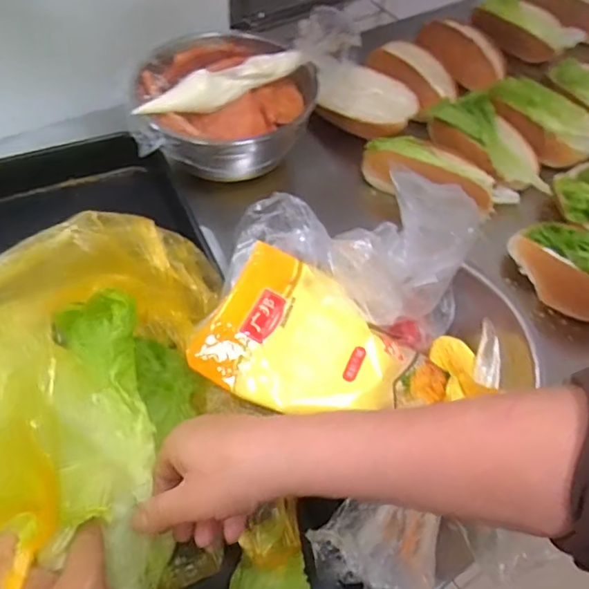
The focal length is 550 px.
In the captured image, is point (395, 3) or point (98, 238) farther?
point (395, 3)

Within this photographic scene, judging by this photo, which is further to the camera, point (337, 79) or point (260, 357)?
point (337, 79)

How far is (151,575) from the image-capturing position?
0.357 m

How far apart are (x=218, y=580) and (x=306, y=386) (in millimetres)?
160

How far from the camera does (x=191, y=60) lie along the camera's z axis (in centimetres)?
63.1

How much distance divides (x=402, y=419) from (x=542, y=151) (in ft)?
1.796

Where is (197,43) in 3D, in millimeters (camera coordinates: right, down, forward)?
(-115, -298, 650)

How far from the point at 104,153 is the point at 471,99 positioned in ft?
1.544

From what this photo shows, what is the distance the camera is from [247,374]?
41.5 centimetres

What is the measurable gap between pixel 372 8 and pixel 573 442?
1226mm

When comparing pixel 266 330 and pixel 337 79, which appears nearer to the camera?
pixel 266 330

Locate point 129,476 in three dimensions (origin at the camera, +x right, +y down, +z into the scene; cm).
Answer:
(-11.0, 12.2, 36.5)

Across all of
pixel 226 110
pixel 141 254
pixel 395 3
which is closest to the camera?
pixel 141 254

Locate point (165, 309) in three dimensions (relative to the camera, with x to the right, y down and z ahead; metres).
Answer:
(-0.105, 0.012, 0.446)

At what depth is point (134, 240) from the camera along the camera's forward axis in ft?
1.396

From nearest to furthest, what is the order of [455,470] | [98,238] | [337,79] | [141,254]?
1. [455,470]
2. [98,238]
3. [141,254]
4. [337,79]

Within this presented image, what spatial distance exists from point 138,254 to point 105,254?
38mm

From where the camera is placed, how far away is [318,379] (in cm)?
42.3

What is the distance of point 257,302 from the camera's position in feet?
1.438

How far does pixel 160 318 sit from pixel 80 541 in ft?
0.577

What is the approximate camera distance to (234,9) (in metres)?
1.311

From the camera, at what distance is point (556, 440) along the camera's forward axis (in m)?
0.248

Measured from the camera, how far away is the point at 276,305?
0.439m
